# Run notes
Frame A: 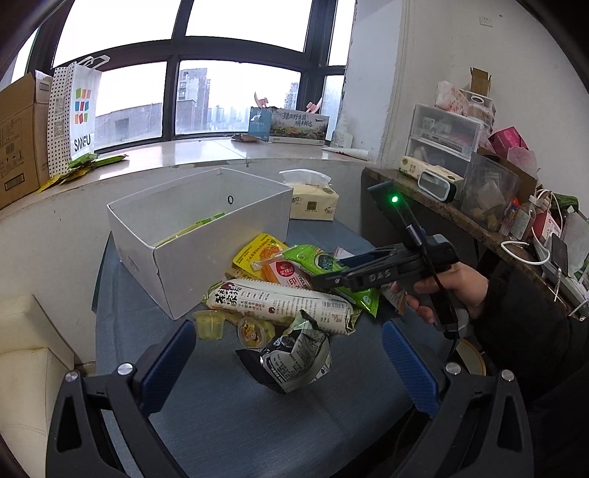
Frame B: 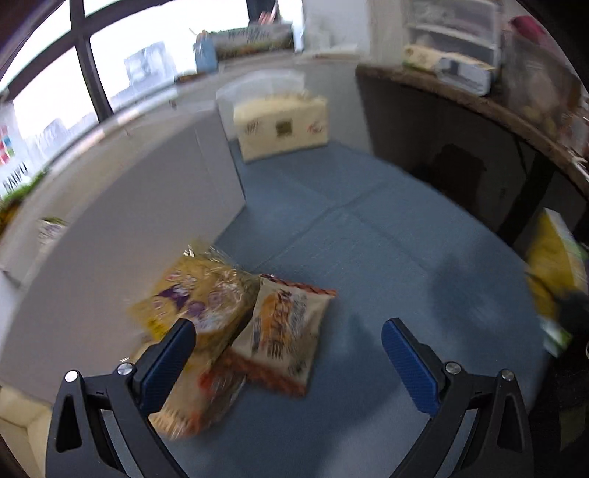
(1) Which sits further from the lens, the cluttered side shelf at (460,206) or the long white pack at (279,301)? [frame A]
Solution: the cluttered side shelf
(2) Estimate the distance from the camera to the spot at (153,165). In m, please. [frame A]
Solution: 0.454 m
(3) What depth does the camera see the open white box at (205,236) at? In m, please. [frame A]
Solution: 0.268 m
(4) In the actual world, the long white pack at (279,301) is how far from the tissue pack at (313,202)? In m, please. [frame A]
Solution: 0.358 m
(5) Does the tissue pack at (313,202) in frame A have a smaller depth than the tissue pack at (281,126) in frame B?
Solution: no
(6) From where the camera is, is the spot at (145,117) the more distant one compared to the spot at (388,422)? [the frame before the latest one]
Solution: yes
